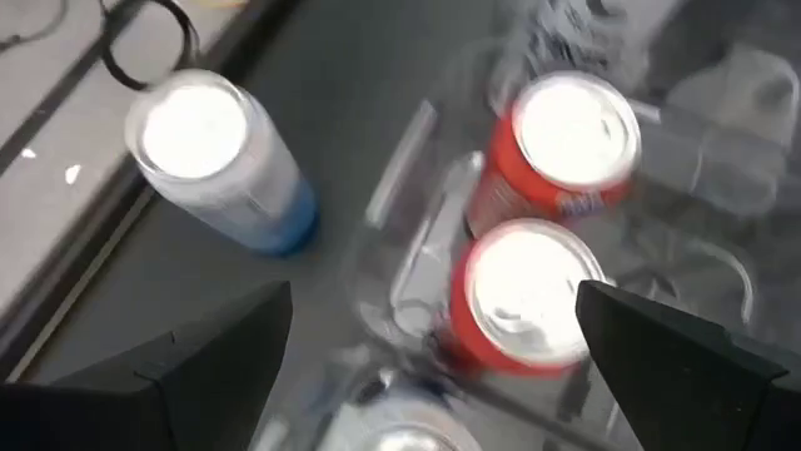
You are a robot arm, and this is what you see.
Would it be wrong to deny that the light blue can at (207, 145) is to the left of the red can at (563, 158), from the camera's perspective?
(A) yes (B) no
A
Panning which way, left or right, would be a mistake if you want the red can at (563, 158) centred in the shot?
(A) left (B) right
A
